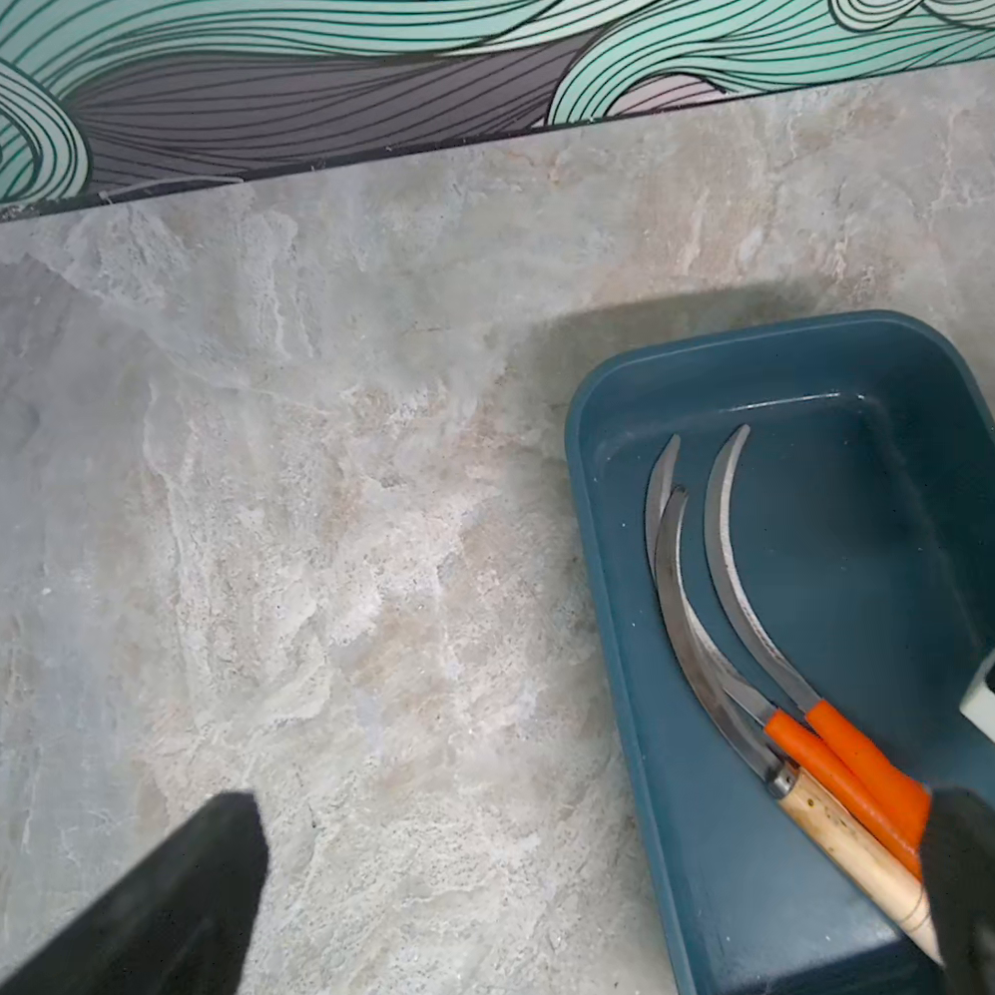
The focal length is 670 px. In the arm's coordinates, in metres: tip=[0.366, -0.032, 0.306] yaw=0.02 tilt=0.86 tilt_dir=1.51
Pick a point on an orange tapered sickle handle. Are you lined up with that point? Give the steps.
Orange tapered sickle handle: pixel (798, 743)
Going straight down, the gripper lands at: (547, 745)
Error right in the picture ~ 0.137 m
Error up in the picture ~ 0.000 m
Picture right, in the arm's axes = (cos(yaw), sin(yaw)) = (cos(0.02), sin(0.02)) = (1.000, 0.020)
Picture up, in the arm's axes = (-sin(yaw), cos(yaw)) = (-0.020, 1.000)
Move = error right * picture right + error up * picture up = 0.137 * (1.000, 0.020) + 0.000 * (-0.020, 1.000) = (0.137, 0.003) m
Target = tip + move = (0.366, -0.032) + (0.137, 0.003) = (0.503, -0.029) m
Length of the move = sqrt(0.137**2 + 0.003**2) = 0.137 m
Lined up (within 0.02 m)? 0.137 >= 0.02, so no
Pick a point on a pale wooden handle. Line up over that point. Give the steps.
Pale wooden handle: pixel (872, 867)
Going straight down, the gripper lands at: (547, 745)
Error right in the picture ~ 0.168 m
Error up in the picture ~ -0.055 m
Picture right, in the arm's axes = (cos(yaw), sin(yaw)) = (cos(0.02), sin(0.02)) = (1.000, 0.020)
Picture up, in the arm's axes = (-sin(yaw), cos(yaw)) = (-0.020, 1.000)
Move = error right * picture right + error up * picture up = 0.168 * (1.000, 0.020) + (-0.055) * (-0.020, 1.000) = (0.169, -0.052) m
Target = tip + move = (0.366, -0.032) + (0.169, -0.052) = (0.535, -0.084) m
Length of the move = sqrt(0.169**2 + (-0.052)**2) = 0.177 m
Lined up already (within 0.02 m)? 0.177 >= 0.02, so no
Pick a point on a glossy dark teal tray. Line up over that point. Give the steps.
Glossy dark teal tray: pixel (892, 552)
Going straight down, the gripper lands at: (547, 745)
Error right in the picture ~ 0.213 m
Error up in the picture ~ 0.102 m
Picture right, in the arm's axes = (cos(yaw), sin(yaw)) = (cos(0.02), sin(0.02)) = (1.000, 0.020)
Picture up, in the arm's axes = (-sin(yaw), cos(yaw)) = (-0.020, 1.000)
Move = error right * picture right + error up * picture up = 0.213 * (1.000, 0.020) + 0.102 * (-0.020, 1.000) = (0.211, 0.106) m
Target = tip + move = (0.366, -0.032) + (0.211, 0.106) = (0.577, 0.074) m
Length of the move = sqrt(0.211**2 + 0.106**2) = 0.236 m
Lined up already (within 0.02 m)? 0.236 >= 0.02, so no
